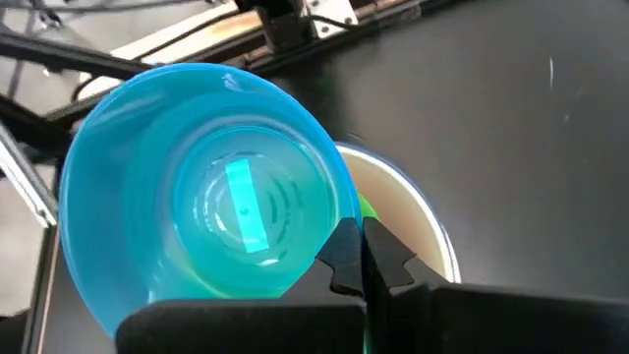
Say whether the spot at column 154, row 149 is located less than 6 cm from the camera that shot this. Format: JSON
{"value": false}
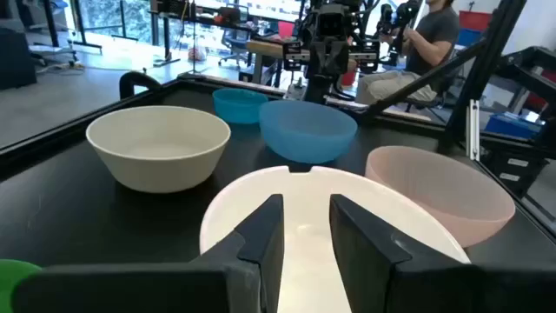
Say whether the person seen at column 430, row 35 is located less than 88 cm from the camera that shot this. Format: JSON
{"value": false}
